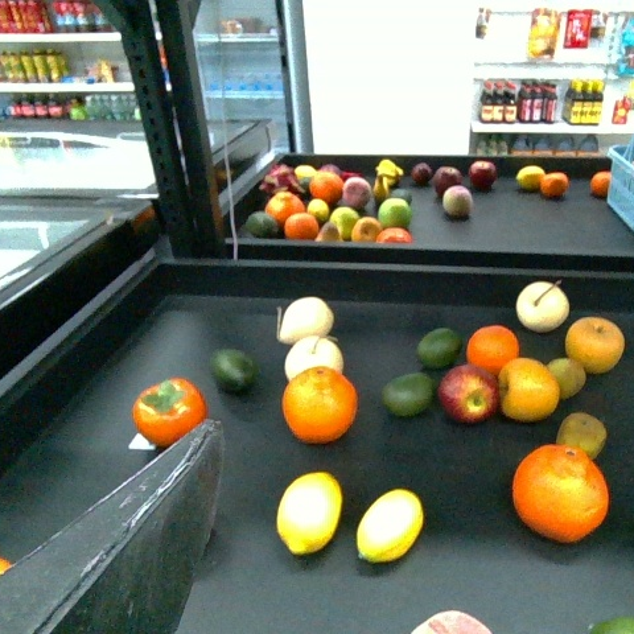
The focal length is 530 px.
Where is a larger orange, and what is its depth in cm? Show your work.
Position in the image: (562, 493)
Edges: (527, 526), (592, 461)
Size in pixels = sqrt((592 - 527)^2 + (526 - 461)^2) = 92 px
True size: about 9.6 cm
Distance from the camera = focal length * true size / size in pixels = 530 * 9.6 / 92 = 55.3 cm
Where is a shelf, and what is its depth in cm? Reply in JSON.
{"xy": [477, 562], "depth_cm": 54.5}
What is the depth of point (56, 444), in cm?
69.5
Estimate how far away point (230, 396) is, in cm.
77.9
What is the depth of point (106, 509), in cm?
7.5
